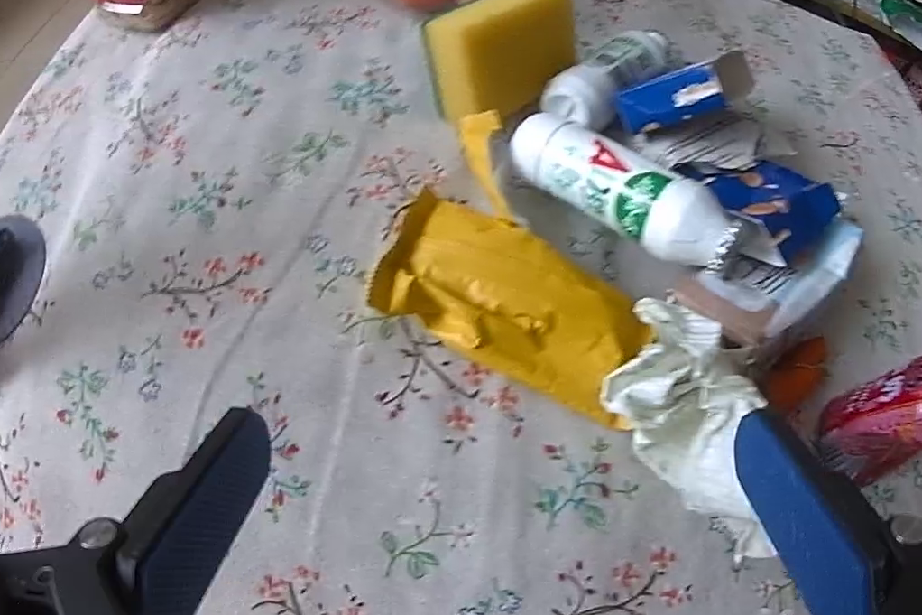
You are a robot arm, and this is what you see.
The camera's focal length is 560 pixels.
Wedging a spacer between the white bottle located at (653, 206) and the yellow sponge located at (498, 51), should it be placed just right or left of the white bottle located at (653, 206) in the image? Left
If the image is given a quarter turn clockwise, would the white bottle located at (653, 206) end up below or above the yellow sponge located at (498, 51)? Below
